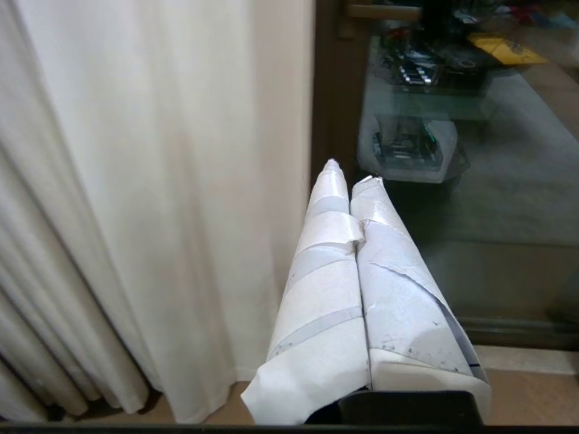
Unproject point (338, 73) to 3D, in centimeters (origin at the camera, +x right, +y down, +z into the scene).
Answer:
(9.9, -28.5, 78.5)

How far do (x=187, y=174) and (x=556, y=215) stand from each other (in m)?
0.946

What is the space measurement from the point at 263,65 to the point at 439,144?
462 mm

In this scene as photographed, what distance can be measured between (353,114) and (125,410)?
1060mm

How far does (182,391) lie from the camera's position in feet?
3.406

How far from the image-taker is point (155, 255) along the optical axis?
0.762 meters

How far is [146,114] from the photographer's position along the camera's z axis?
0.614 meters

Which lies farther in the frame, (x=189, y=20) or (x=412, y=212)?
(x=412, y=212)

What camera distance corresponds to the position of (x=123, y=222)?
2.246ft

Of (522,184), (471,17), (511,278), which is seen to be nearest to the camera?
(471,17)

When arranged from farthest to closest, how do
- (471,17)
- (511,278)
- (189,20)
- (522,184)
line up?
1. (511,278)
2. (522,184)
3. (471,17)
4. (189,20)

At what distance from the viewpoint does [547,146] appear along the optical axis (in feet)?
2.884

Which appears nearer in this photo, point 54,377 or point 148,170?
point 148,170

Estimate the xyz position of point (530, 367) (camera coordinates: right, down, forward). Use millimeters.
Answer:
(826, 517, 1281)

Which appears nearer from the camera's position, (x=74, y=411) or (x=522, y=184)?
(x=522, y=184)

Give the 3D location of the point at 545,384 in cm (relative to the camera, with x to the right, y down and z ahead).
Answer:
(85.3, 55.9, 123.9)

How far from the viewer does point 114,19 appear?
524 mm

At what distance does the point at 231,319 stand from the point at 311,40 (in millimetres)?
712

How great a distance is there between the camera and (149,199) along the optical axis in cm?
69.2

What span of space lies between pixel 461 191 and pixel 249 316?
2.097 feet

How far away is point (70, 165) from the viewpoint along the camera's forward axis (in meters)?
0.657

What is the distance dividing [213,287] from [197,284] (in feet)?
0.237

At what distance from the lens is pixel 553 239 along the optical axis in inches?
41.90
